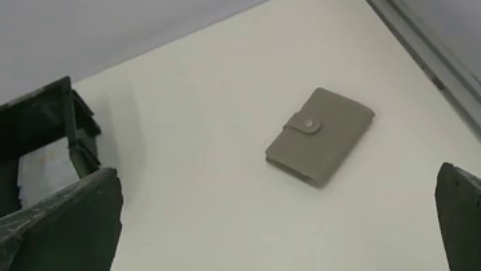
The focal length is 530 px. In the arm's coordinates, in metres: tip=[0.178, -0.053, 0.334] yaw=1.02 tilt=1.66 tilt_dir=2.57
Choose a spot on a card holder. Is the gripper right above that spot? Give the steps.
Card holder: at (320, 136)
Where the gripper would land: below the image
Gap right in the image ≈ -0.042 m
Gap up in the image ≈ 0.288 m
Image right, in the arm's axes = (cos(yaw), sin(yaw)) = (cos(1.02), sin(1.02)) = (0.523, 0.852)
Image up, in the arm's axes = (-sin(yaw), cos(yaw)) = (-0.852, 0.523)
Move = gap right · image right + gap up · image up = -0.042 · (0.523, 0.852) + 0.288 · (-0.852, 0.523) = (-0.267, 0.115) m
Target = tip + move = (0.178, -0.053) + (-0.267, 0.115) = (-0.089, 0.062) m
Distance to move = √((-0.267)² + 0.115²) = 0.291 m
Lined up (within 0.02 m)? 0.291 ≥ 0.02, so no
